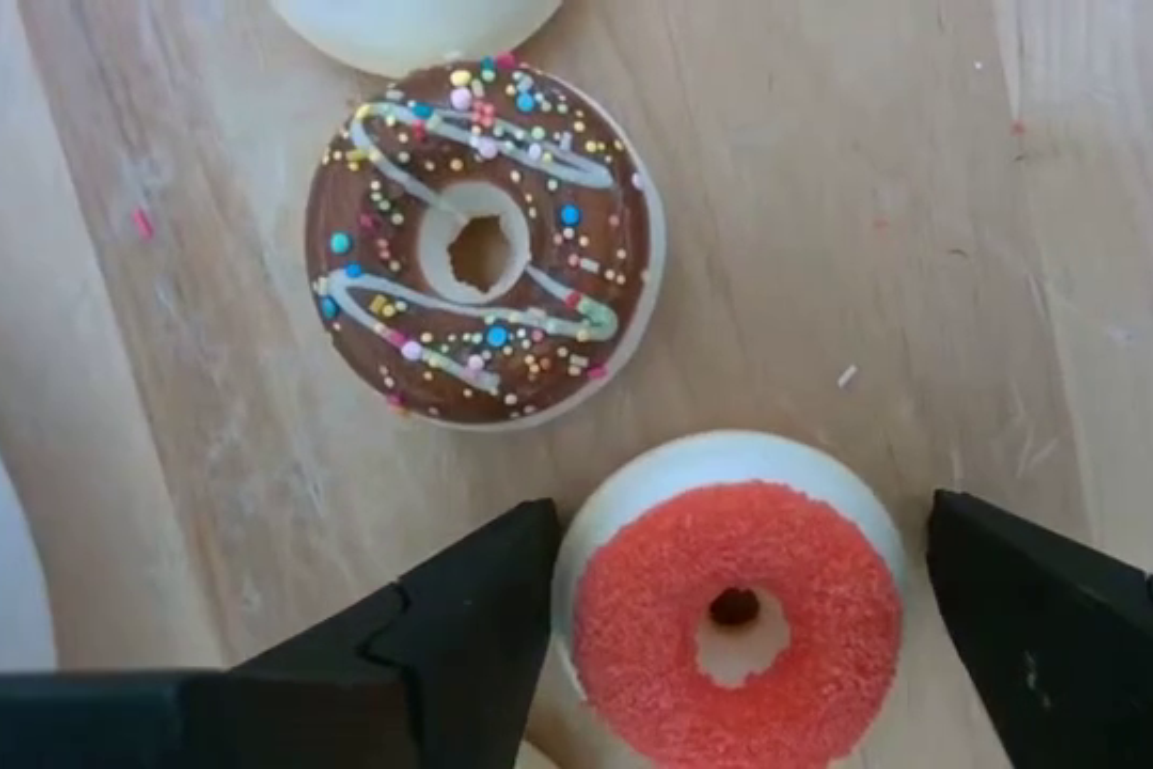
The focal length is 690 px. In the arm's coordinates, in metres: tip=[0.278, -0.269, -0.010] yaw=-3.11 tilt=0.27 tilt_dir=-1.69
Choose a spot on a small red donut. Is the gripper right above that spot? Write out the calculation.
Small red donut: pixel (731, 620)
Going straight down, the gripper lands at: (737, 512)
Offset right in the image ≈ -0.003 m
Offset up in the image ≈ -0.011 m
Image right, in the arm's axes = (cos(yaw), sin(yaw)) = (cos(-3.11), sin(-3.11)) = (-1.000, -0.032)
Image up, in the arm's axes = (-sin(yaw), cos(yaw)) = (0.032, -1.000)
Move = offset right * image right + offset up * image up = -0.003 * (-1.000, -0.032) + (-0.011) * (0.032, -1.000) = (0.003, 0.011) m
New position = tip + move = (0.278, -0.269) + (0.003, 0.011) = (0.281, -0.258) m
Length of the move = sqrt(0.003^2 + 0.011^2) = 0.011 m
Lined up (within 0.02 m)? 0.011 < 0.02, so yes
